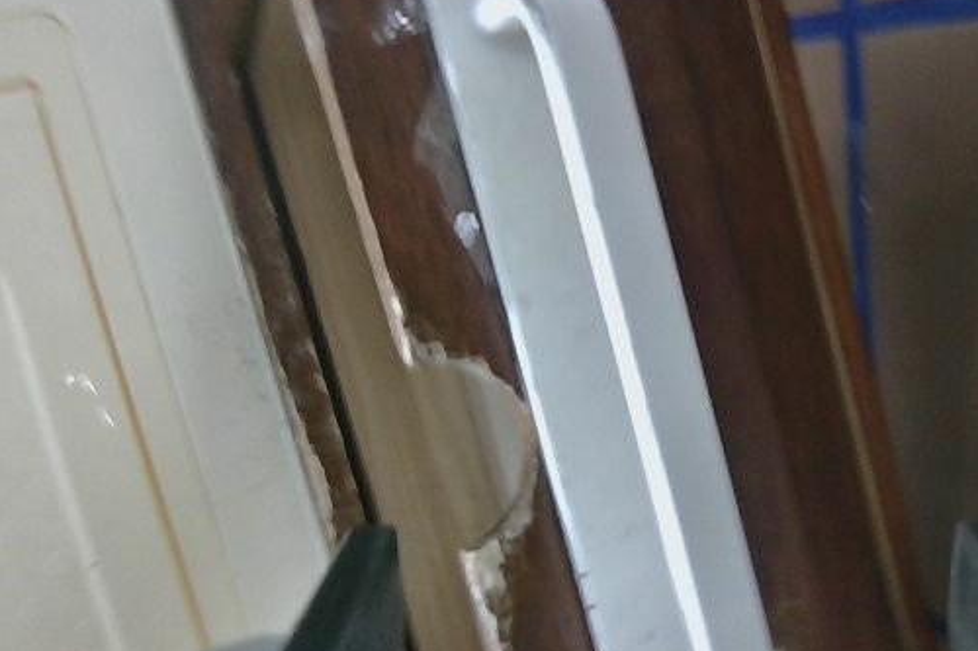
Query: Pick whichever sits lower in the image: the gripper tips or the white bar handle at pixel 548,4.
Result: The gripper tips
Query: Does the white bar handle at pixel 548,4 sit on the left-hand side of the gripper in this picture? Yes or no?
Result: Yes
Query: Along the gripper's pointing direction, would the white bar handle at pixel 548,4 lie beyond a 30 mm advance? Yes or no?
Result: No
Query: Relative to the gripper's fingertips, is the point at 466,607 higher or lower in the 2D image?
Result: Lower
